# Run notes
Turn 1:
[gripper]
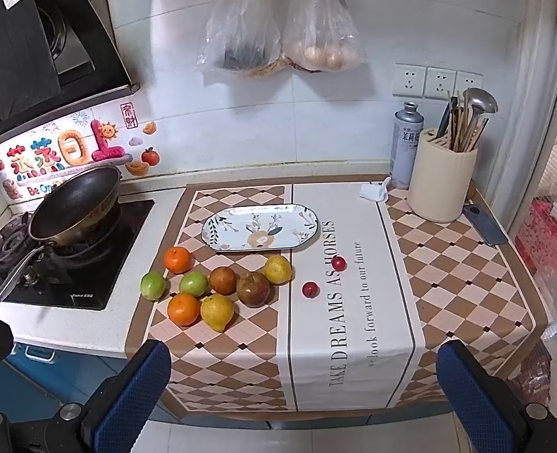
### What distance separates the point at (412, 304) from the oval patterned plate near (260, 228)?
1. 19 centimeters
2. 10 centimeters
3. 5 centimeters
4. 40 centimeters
4.

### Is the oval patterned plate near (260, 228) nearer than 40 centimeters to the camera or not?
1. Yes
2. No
2.

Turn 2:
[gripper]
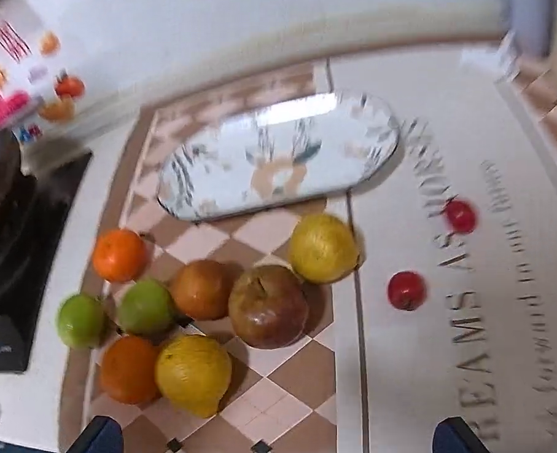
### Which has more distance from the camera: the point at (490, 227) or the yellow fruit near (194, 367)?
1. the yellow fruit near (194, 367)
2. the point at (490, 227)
2.

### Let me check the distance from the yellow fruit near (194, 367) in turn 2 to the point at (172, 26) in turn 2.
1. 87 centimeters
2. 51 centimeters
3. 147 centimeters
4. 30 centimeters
2.

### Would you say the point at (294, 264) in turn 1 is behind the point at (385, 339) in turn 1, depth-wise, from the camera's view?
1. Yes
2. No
1.

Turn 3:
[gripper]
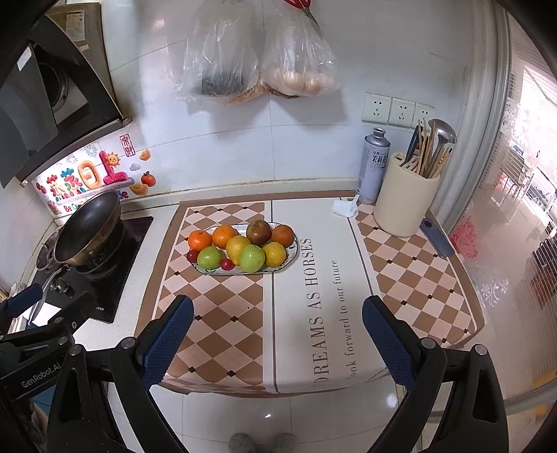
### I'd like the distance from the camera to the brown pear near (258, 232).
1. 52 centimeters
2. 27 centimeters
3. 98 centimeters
1.

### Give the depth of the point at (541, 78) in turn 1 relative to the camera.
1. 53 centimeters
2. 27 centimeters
1.

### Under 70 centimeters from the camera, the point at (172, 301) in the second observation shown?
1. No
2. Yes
2.

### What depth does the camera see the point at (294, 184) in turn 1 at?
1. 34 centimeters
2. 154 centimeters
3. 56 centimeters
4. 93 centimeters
4.

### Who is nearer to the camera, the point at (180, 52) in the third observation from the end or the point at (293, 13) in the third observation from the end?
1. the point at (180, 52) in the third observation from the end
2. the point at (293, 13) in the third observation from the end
2.

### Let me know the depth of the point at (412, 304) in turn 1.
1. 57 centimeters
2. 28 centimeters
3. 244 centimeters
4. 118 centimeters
1.

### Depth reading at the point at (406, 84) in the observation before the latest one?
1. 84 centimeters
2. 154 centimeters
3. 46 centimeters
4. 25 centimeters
3.

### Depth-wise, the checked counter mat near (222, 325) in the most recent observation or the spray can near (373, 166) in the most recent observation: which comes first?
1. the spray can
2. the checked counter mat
2.

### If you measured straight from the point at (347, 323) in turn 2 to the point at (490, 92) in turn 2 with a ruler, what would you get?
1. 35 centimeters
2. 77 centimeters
1.

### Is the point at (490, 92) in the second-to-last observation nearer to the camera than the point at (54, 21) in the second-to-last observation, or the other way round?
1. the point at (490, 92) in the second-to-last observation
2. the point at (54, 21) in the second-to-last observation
1.

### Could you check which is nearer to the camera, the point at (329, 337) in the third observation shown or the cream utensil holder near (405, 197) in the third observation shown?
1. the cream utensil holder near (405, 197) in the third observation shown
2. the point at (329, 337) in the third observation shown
2.

